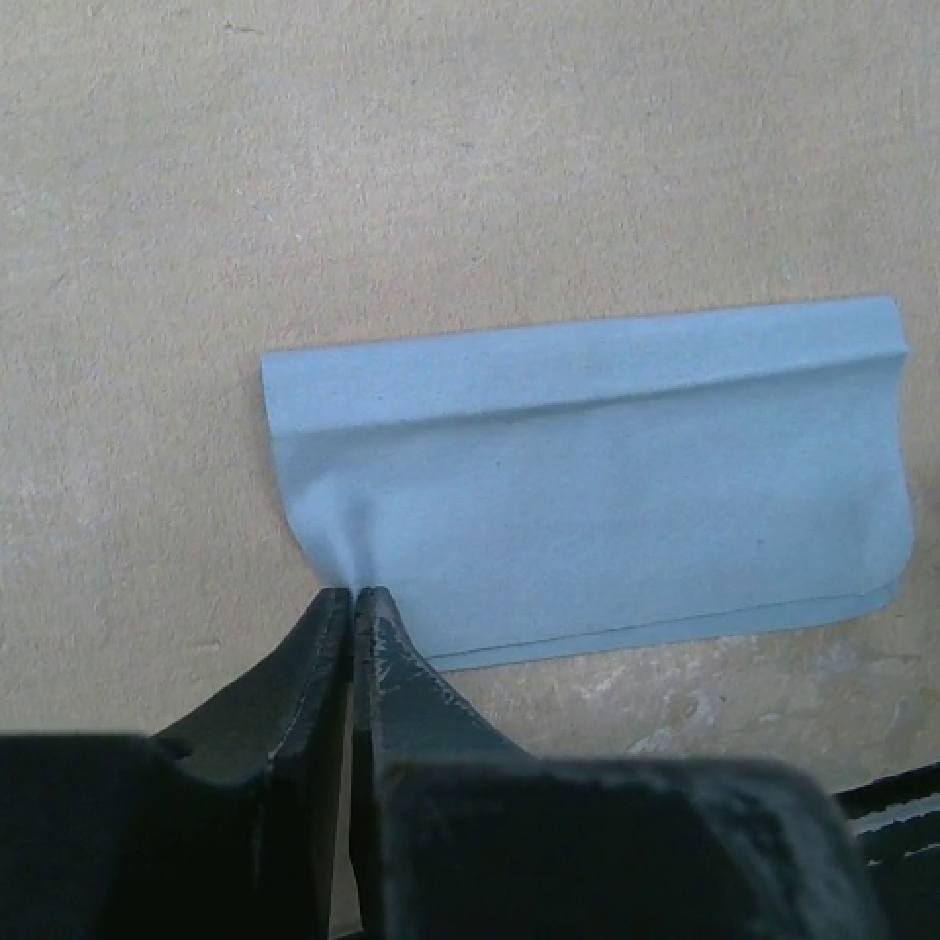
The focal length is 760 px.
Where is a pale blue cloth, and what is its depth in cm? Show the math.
Position in the image: (570, 488)
Edge pixels: (287, 518), (899, 456)
Apparent size = √((899 - 287)² + (518 - 456)²) = 615 px
True size ≈ 13.6 cm
Distance = focal length × true size / apparent size = 760 × 13.6 / 615 = 16.8 cm
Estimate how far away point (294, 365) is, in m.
0.152
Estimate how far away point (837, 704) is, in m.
0.166
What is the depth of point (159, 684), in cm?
14.8
